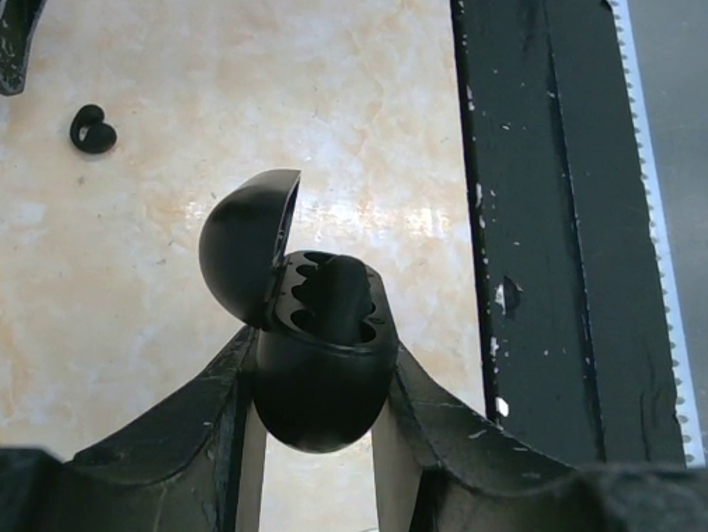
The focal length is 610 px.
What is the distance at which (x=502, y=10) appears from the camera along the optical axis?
1.354 feet

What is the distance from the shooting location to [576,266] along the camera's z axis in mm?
378

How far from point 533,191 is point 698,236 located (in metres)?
0.116

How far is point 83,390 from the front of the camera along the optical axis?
288 mm

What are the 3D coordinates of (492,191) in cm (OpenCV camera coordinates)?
(8.4, -4.5, 37.7)

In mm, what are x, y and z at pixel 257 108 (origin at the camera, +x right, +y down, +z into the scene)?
(-57, -92, 351)

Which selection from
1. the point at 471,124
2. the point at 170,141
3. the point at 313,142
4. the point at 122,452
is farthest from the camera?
the point at 471,124

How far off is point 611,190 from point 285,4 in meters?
0.236

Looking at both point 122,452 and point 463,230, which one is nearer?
point 122,452

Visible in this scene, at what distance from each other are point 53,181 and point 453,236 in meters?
0.225

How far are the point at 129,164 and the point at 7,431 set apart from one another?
0.484 feet

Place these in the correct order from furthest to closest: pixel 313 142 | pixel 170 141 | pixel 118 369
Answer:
pixel 313 142
pixel 170 141
pixel 118 369

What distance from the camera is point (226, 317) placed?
0.316 m

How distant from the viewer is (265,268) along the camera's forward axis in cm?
9.8

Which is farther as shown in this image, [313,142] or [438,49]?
[438,49]

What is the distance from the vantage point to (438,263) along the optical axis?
1.169 feet

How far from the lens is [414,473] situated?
0.072 m

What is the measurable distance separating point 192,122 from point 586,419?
28.1 centimetres

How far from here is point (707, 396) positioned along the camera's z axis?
0.373 m

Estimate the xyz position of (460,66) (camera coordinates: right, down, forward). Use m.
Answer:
(0.068, -0.129, 0.398)

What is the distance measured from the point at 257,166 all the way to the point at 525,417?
8.12 inches

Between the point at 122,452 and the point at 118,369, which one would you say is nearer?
the point at 122,452

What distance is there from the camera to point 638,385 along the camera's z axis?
1.191 ft
